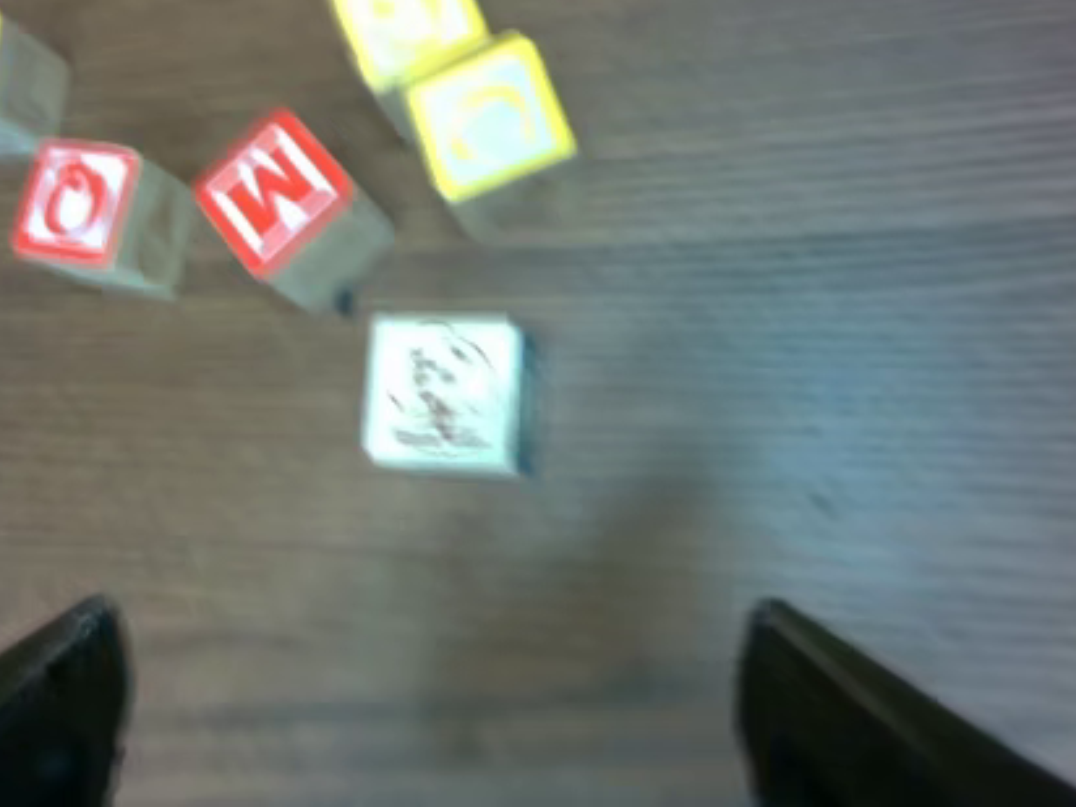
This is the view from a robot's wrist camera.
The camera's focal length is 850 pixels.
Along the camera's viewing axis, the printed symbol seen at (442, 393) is 17.0 centimetres out.
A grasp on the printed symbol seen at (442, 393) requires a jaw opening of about 2.1 centimetres.
